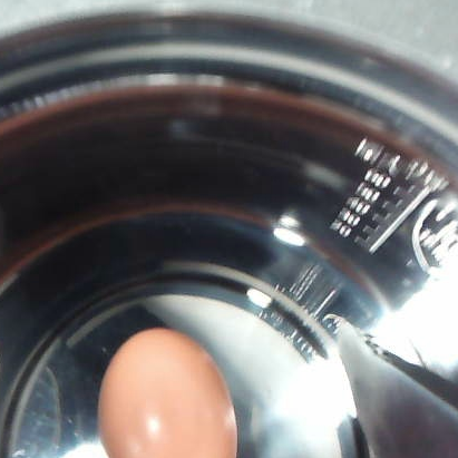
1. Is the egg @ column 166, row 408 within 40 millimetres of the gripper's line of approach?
yes
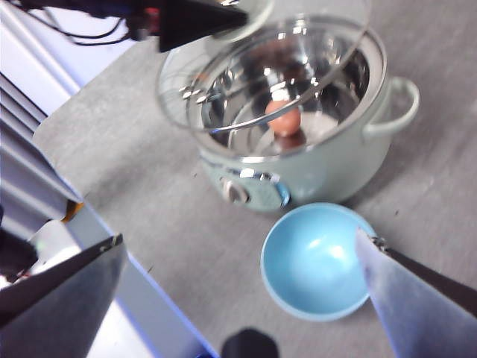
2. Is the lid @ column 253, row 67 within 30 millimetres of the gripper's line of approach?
no
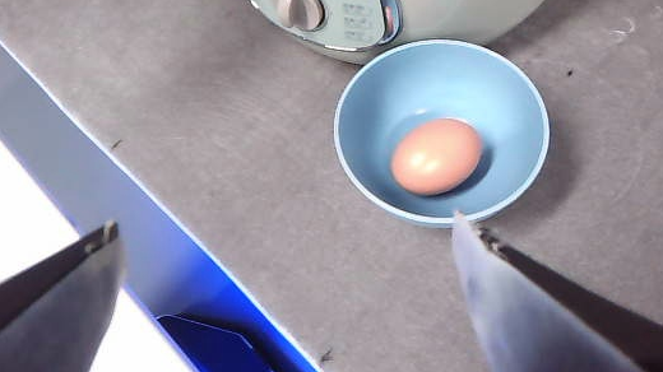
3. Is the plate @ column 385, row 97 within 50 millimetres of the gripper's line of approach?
no
